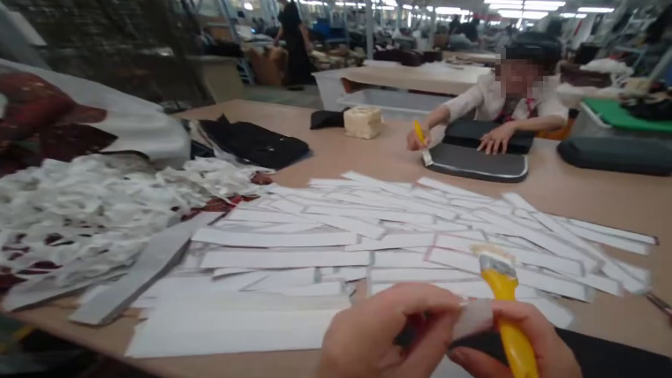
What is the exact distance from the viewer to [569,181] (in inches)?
25.79

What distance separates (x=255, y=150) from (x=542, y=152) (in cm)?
94.9

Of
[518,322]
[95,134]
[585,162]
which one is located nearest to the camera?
[518,322]

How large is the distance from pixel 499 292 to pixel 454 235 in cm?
32.4

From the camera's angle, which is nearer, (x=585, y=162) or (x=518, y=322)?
(x=518, y=322)

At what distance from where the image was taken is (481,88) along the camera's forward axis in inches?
39.99

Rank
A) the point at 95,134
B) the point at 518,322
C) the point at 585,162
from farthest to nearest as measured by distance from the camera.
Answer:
the point at 585,162
the point at 95,134
the point at 518,322

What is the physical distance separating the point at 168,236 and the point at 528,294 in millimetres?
628

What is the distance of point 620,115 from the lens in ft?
4.206

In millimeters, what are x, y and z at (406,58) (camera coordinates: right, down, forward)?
(698, -1653, 2787)

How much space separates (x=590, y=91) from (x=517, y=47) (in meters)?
1.532

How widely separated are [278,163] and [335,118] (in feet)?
1.579

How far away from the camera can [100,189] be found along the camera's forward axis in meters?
0.565

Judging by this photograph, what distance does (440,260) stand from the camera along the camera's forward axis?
45.0cm

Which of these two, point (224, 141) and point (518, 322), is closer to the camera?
point (518, 322)

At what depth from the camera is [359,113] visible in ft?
3.361

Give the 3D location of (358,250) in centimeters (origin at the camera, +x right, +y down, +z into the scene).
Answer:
(4.1, 14.8, 49.6)

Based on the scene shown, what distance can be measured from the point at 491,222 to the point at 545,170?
0.415 metres

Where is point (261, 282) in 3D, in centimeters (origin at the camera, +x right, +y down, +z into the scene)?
(-11.7, 20.1, 47.2)

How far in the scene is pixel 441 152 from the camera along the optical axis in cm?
90.4

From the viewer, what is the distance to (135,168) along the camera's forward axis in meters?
0.656

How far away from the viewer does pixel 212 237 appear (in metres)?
0.544
